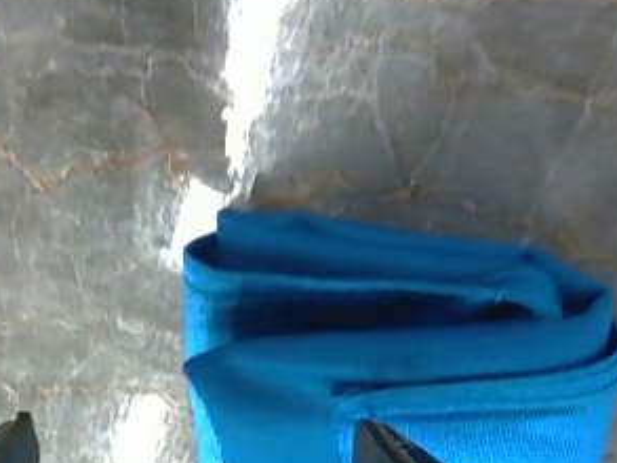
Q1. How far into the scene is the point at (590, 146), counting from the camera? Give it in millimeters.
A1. 161

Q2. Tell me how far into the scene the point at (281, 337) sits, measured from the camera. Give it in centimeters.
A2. 16.2

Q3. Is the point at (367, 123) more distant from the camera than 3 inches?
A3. Yes.

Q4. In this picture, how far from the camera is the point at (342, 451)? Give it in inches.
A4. 6.6

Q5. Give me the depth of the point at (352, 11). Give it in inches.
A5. 6.4

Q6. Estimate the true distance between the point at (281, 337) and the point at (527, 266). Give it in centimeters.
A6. 4.8

